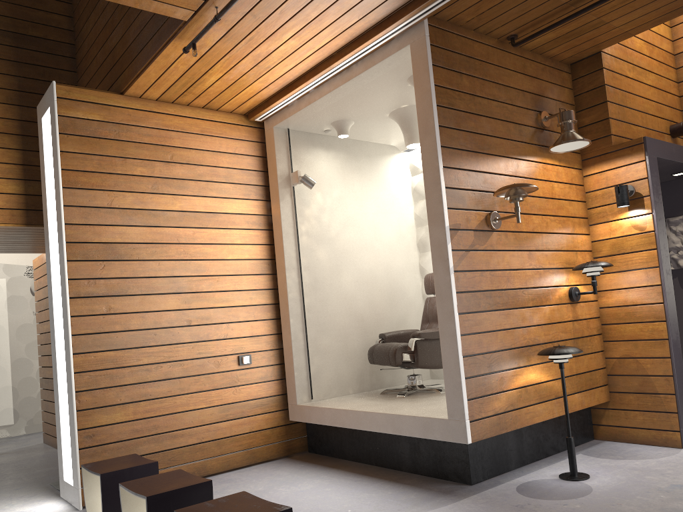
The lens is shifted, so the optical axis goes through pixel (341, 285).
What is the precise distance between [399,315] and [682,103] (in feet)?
10.8

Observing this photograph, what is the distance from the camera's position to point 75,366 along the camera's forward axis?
420cm

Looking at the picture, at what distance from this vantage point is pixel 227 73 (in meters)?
4.40

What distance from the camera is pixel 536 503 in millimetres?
3390

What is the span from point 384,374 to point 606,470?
2287mm

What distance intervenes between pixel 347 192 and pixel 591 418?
2.94 m

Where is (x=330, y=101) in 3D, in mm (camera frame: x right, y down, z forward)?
(-89, -1486, 4773)

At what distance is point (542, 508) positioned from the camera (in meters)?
3.30

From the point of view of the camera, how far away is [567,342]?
173 inches

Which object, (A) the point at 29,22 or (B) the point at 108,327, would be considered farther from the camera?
(A) the point at 29,22

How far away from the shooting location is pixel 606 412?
4711 millimetres

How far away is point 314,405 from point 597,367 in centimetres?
228

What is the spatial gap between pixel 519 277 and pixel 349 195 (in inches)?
83.7

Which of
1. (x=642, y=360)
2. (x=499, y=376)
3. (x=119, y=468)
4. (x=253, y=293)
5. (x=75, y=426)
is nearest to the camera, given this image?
(x=119, y=468)

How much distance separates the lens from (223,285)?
196 inches

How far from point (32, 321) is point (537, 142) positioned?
703cm

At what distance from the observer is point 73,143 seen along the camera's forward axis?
171 inches

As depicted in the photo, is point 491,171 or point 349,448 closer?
point 491,171

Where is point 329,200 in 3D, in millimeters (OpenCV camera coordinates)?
(-116, -800, 5543)

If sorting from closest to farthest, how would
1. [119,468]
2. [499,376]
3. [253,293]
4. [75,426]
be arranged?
[119,468]
[499,376]
[75,426]
[253,293]

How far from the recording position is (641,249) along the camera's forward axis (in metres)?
4.45

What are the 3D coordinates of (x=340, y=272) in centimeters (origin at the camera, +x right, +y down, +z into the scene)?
(-1, -12, 553)

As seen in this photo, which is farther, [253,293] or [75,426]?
[253,293]
